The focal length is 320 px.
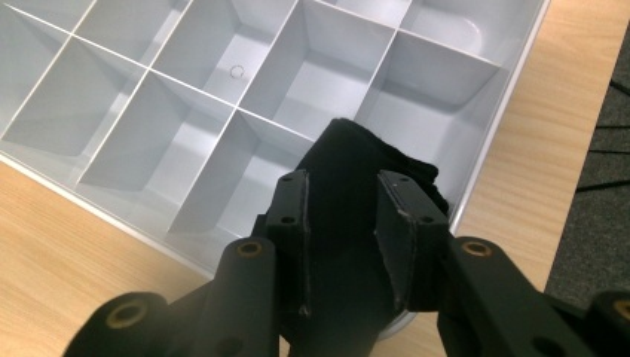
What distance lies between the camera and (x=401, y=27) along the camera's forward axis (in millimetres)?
192

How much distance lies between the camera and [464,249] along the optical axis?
6.9 centimetres

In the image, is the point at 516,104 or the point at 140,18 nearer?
the point at 516,104

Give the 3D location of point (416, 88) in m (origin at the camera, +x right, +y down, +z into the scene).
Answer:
(0.071, -0.062, 0.224)

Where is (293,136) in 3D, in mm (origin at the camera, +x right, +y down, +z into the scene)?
(-12, -23, 178)

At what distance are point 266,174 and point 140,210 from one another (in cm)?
8.0

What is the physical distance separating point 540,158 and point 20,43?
0.36m

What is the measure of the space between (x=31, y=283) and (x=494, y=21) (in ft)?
1.22

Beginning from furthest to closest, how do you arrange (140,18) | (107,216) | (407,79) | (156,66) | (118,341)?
(140,18) > (407,79) > (156,66) > (107,216) > (118,341)

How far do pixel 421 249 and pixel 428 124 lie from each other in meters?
0.17

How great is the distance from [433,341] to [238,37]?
0.834 feet

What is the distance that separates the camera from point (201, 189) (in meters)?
0.18

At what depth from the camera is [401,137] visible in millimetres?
222

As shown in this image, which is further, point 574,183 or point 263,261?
point 574,183

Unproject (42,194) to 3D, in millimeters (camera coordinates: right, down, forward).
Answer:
(-204, 12, 240)

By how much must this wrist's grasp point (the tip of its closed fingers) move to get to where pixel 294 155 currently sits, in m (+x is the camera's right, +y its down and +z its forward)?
(-0.022, -0.022, 0.111)

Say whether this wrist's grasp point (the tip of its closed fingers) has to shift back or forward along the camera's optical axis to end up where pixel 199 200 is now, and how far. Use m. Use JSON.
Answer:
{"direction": "forward", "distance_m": 0.071}

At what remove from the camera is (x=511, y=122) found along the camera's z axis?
0.22 m

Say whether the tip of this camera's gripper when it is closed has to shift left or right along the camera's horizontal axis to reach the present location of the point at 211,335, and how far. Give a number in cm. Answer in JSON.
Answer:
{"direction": "left", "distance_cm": 2.4}

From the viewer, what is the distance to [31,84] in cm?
23.9

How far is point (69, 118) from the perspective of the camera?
8.77 inches

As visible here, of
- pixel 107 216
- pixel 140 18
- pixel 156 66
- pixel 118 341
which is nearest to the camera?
pixel 118 341

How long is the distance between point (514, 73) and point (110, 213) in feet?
0.65

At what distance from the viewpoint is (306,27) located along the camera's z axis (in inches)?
8.54

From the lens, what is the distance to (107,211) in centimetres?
15.1

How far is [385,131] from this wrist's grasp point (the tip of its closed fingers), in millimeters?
124

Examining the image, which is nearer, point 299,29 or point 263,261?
point 263,261
